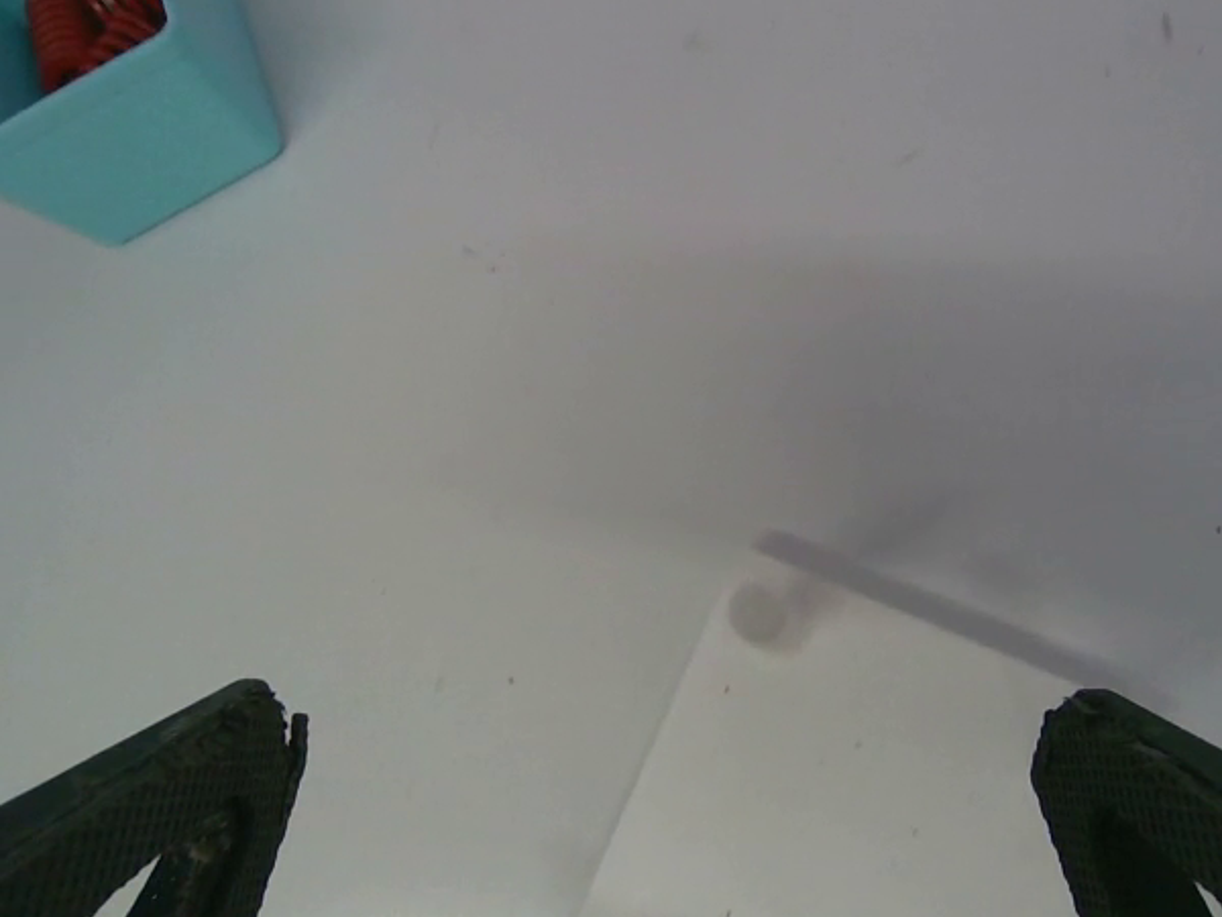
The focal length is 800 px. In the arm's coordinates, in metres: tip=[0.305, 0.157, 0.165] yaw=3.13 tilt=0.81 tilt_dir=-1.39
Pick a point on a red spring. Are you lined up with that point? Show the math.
Red spring: pixel (66, 29)
Going straight down, the gripper lands at: (763, 729)
Error right in the picture ≈ -0.282 m
Error up in the picture ≈ 0.292 m
Picture right, in the arm's axes = (cos(yaw), sin(yaw)) = (cos(3.13), sin(3.13)) = (-1.000, 0.012)
Picture up, in the arm's axes = (-sin(yaw), cos(yaw)) = (-0.012, -1.000)
Move = error right · picture right + error up · picture up = -0.282 · (-1.000, 0.012) + 0.292 · (-0.012, -1.000) = (0.278, -0.295) m
Goal = tip + move = (0.305, 0.157) + (0.278, -0.295) = (0.583, -0.138) m
Distance to move = √(0.278² + (-0.295)²) = 0.405 m
Lined up (within 0.02 m)? 0.405 ≥ 0.02, so no
